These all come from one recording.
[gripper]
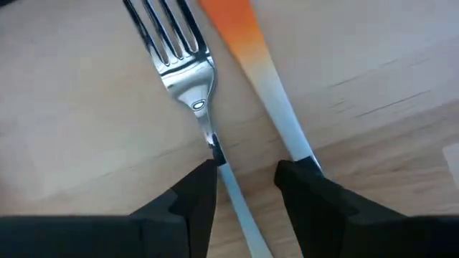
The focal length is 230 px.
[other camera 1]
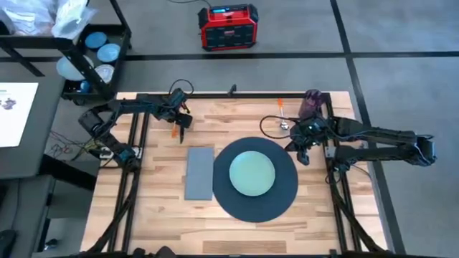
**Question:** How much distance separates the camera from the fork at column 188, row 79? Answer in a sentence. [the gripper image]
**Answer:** That's 10.3cm.

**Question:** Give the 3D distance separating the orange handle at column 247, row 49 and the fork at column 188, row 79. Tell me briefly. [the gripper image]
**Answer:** Best guess: 2.9cm.

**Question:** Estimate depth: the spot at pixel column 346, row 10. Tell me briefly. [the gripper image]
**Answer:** Approximately 9.7cm.

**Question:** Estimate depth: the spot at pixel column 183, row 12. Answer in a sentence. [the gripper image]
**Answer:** It's about 10.2cm away.

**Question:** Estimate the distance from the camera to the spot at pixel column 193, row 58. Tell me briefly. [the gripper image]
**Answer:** 10.2cm, roughly.

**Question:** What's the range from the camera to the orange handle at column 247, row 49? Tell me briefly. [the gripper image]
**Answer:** Depth: 10.1cm.

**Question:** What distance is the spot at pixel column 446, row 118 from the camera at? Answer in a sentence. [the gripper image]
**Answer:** The camera is 9.6cm from the spot at pixel column 446, row 118.

